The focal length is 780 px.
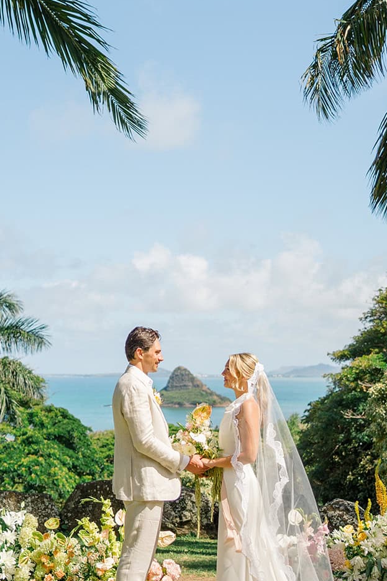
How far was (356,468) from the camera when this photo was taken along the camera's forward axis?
17.7 metres

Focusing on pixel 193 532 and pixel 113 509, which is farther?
pixel 193 532

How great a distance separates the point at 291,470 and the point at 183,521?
27.2ft

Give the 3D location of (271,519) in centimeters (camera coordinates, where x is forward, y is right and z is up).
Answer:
(564, 55, -161)

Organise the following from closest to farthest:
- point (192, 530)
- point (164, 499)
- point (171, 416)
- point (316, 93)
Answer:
point (164, 499)
point (316, 93)
point (192, 530)
point (171, 416)

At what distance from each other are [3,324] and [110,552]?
49.3ft

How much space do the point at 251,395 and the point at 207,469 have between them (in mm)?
685

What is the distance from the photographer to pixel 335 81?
10479 millimetres

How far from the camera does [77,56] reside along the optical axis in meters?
7.88

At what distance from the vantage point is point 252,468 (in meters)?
5.83

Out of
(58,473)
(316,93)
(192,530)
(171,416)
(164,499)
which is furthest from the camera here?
(171,416)

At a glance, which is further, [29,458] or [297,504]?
[29,458]

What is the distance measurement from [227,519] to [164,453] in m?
0.71

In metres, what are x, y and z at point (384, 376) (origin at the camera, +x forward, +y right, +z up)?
(14.60, 3.51, -1.58)

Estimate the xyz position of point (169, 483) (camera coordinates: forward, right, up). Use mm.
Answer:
(5563, -168, -1344)

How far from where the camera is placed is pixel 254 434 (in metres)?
5.63

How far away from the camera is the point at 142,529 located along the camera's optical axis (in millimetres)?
5490

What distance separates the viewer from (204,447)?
616cm

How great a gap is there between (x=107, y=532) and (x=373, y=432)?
701cm

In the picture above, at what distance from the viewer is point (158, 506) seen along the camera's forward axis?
5593 millimetres

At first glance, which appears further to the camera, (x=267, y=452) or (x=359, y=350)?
(x=359, y=350)

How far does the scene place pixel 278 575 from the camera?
5.56 metres

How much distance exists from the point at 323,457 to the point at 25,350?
29.0 ft
